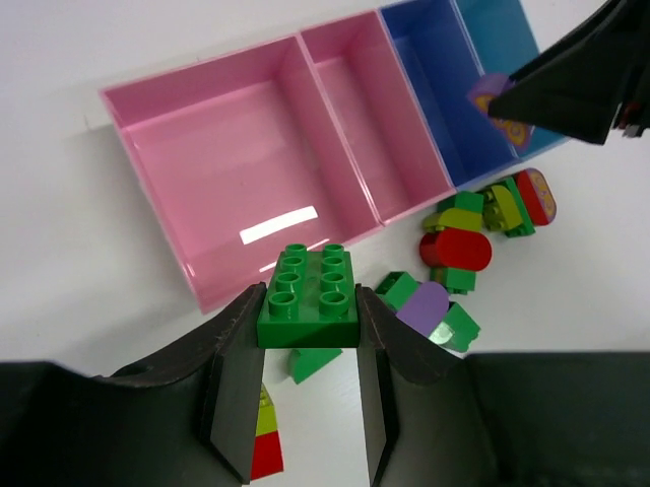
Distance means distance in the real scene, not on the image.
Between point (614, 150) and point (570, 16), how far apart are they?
17.3 cm

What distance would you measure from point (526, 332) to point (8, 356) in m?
0.476

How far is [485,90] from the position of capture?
293 mm

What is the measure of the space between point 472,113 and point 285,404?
32.1 cm

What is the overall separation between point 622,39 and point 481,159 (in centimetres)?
17.3

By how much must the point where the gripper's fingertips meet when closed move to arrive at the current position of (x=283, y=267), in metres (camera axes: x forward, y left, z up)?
(0.009, 0.011, 0.009)

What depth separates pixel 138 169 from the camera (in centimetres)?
27.6

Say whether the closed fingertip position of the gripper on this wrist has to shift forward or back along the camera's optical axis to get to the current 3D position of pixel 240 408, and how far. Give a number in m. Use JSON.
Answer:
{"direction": "back", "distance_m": 0.051}

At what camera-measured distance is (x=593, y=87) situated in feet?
0.802

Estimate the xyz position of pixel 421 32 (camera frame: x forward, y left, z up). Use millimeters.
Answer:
(391, -92, 209)

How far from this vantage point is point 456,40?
35.9 cm

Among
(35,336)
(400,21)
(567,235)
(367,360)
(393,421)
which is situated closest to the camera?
(393,421)

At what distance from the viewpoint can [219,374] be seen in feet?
0.264

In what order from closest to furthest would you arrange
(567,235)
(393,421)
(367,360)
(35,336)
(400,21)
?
(393,421)
(367,360)
(35,336)
(400,21)
(567,235)

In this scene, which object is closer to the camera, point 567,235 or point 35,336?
point 35,336

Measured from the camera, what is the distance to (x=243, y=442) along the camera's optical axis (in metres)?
0.102

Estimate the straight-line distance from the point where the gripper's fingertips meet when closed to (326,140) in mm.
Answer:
212

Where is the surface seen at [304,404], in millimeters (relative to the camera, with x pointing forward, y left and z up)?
(358, 22, -145)

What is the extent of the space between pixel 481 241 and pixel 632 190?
0.259m

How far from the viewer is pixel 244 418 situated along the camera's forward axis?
103 mm

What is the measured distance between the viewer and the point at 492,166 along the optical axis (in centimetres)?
38.1

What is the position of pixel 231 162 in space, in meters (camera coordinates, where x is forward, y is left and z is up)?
(0.351, 0.086, 0.072)

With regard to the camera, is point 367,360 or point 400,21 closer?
point 367,360

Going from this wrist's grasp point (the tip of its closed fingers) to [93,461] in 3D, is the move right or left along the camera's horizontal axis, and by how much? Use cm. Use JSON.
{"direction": "left", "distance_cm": 1.9}

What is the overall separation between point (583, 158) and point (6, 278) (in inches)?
23.23

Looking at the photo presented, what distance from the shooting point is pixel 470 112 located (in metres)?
0.380

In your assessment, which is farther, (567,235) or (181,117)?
(567,235)
